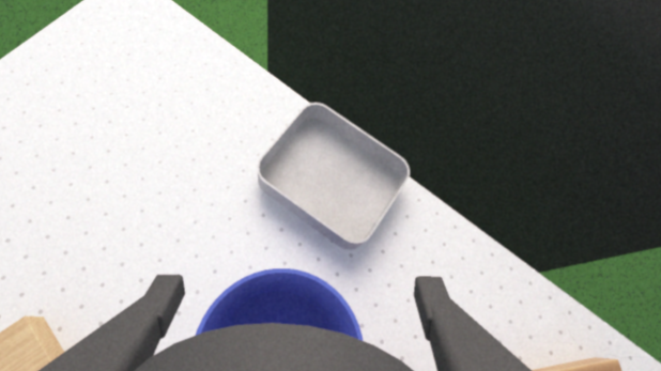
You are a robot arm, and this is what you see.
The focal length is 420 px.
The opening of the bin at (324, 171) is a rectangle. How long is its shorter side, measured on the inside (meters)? 0.09 m
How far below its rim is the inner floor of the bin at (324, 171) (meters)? 0.03 m
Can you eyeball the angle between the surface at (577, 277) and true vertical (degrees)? 90 degrees
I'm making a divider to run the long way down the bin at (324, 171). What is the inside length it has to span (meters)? 0.11 m
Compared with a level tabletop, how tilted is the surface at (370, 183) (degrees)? 0 degrees
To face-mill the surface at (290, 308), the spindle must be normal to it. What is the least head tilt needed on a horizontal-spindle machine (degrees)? 90 degrees
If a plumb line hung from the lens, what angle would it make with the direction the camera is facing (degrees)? 20 degrees
